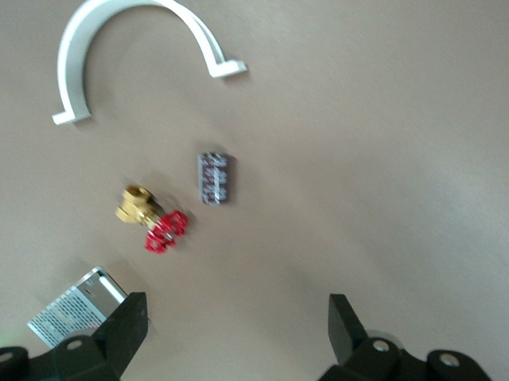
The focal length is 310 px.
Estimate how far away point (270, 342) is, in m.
0.373
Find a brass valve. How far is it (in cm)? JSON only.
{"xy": [135, 209], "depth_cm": 32.3}
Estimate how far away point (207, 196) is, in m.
0.297
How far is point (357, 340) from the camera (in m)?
0.114
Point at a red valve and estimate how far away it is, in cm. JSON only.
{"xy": [170, 226], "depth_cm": 30.5}
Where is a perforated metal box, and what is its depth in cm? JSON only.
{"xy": [82, 309], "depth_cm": 36.4}
